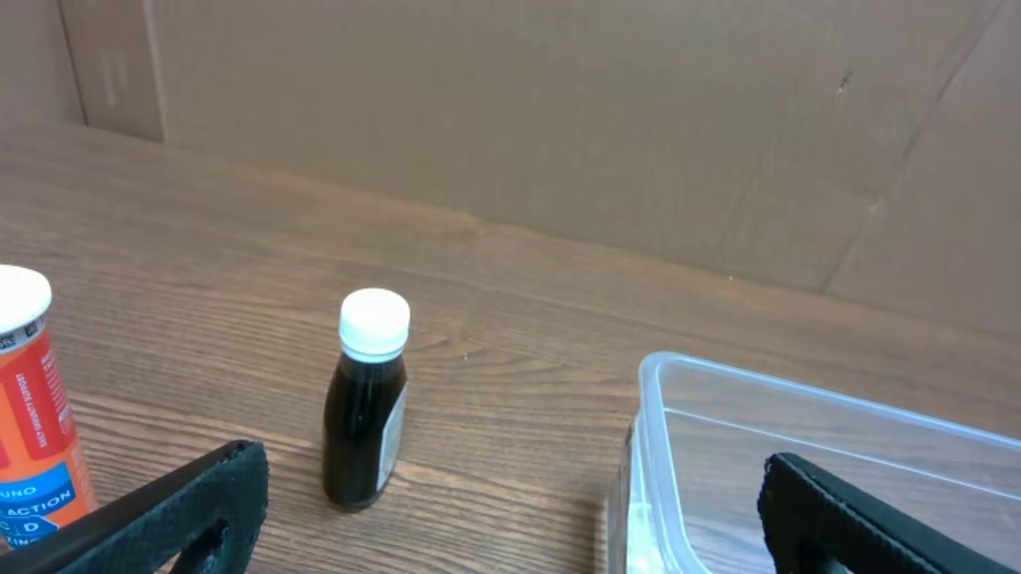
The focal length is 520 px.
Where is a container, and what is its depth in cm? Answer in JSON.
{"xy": [667, 533], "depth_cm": 18.0}
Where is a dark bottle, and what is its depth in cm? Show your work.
Position in the image: (362, 416)
Edges: (330, 395), (404, 404)
Size in the image = sqrt((404 - 330)^2 + (404 - 395)^2) = 75 px
True size: about 3.4 cm
Distance = focal length * true size / size in the image = 520 * 3.4 / 75 = 23.6 cm
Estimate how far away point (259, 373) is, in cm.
32.8
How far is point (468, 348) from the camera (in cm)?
39.5
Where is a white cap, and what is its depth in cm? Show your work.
Position in the image: (374, 308)
Edges: (374, 289), (374, 362)
Size in the image = 362 - 289 = 73 px
True size: about 3.3 cm
Distance = focal length * true size / size in the image = 520 * 3.3 / 73 = 23.5 cm
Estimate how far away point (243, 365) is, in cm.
33.0
